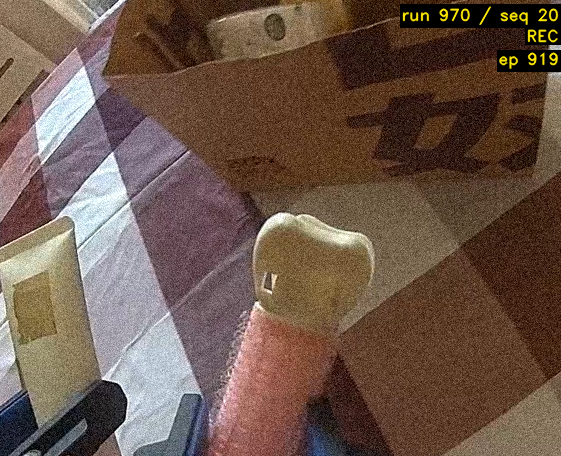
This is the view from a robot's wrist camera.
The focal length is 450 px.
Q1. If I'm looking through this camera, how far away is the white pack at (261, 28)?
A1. ~27.2 cm.

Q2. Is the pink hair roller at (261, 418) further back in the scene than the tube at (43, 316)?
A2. Nope.

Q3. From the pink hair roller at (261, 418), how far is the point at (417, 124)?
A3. ~17.8 cm.

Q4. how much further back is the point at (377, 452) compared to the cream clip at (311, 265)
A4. ~14.8 cm.

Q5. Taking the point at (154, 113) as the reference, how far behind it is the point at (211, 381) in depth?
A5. ~5.6 cm.

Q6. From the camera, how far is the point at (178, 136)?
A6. ~28.3 cm.

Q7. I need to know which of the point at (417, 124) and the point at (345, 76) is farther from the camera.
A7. The point at (417, 124).

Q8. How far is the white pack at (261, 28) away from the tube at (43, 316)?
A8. ~21.7 cm.

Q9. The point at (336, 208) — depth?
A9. ~32.2 cm.

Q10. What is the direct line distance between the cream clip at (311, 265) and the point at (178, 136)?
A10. ~20.7 cm.

